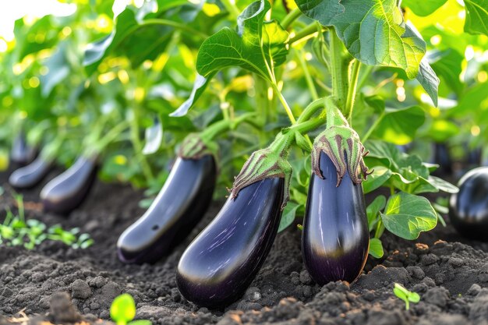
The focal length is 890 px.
1. Is the breadth of the ripe eggplant seen at (334,227) smaller than 3.3 centimetres?
nope
2. Which has more distance from the camera: the large green leaf seen at (129,41) or the green calyx seen at (340,146)?
the large green leaf
3. To grasp the green stem seen at (337,68), what opening width is needed in cm?
1.6 centimetres
4. Before I do anything, I need to know how wide the green calyx seen at (340,146) is. [cm]
5.9 centimetres
5. I need the length of the green calyx seen at (340,146). [cm]
10.3 centimetres
6. Give me the depth of the green stem seen at (337,68). [cm]
111.8 centimetres
